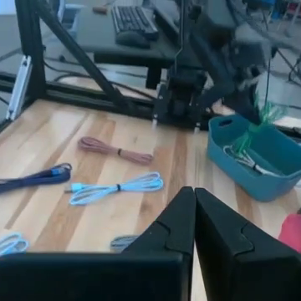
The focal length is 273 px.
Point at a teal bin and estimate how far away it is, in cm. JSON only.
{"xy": [260, 159], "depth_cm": 62.6}
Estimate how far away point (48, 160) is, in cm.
51.6
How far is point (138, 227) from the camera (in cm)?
43.2
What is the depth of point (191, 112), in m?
0.688
